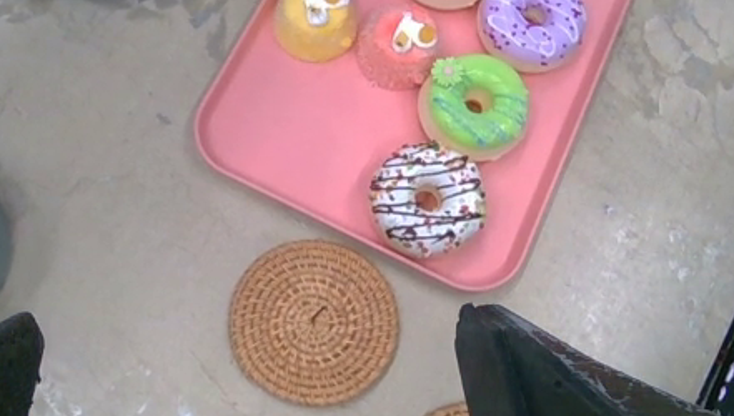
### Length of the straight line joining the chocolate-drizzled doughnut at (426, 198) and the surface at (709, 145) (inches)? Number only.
8.0

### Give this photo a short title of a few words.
Colourful doughnuts on a pink tray

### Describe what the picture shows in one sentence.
A pink tray holding doughnuts and small dome-shaped cakes sits on a grey surface beside a round woven mat, with dark gripper fingers at the bottom edge.

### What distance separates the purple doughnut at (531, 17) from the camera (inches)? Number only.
18.6

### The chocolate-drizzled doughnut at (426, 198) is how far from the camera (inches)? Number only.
16.9

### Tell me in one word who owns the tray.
Unknown

